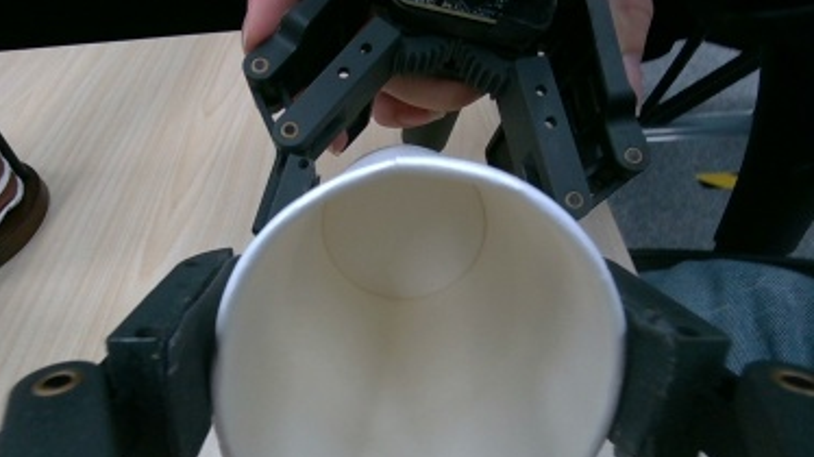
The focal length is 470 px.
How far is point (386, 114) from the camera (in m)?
0.180
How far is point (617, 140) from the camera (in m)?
0.128
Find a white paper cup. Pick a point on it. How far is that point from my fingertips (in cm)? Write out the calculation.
Where the fingertips would meet: at (392, 275), depth ≈ 11.4 cm
White paper cup: at (421, 320), depth ≈ 12.2 cm
Ahead = object depth − fingertip depth = 12.2 − 11.4 = 0.8 cm
Right of the fingertips ≈ 0.8 cm
Down from the fingertips ≈ 1.2 cm
Straight-line distance = √(ahead² + right² + down²) = √(0.8² + 0.8² + 1.2²) = 1.6 cm
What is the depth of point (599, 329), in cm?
7.5
